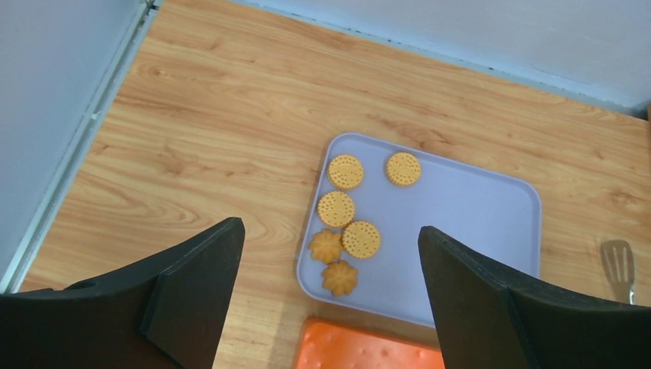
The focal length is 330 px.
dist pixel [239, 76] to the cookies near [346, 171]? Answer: 0.206 m
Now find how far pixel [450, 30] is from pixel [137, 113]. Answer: 0.463 m
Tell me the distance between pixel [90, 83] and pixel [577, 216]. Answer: 0.711 m
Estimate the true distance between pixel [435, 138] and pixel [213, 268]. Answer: 0.426 m
